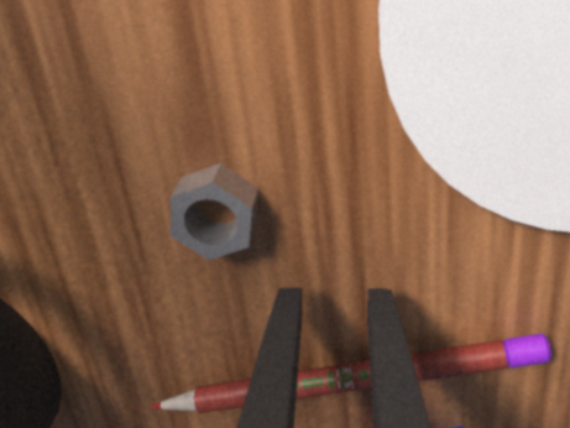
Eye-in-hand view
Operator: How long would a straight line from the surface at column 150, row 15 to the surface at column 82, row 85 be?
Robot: 25 mm
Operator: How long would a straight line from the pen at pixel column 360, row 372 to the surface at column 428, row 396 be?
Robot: 26 mm
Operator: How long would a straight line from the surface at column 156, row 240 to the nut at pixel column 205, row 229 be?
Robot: 17 mm
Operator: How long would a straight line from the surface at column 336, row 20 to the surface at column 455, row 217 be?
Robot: 57 mm
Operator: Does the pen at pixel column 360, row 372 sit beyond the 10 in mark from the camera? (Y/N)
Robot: N
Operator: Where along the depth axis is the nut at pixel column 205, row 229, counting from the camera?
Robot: 162 mm
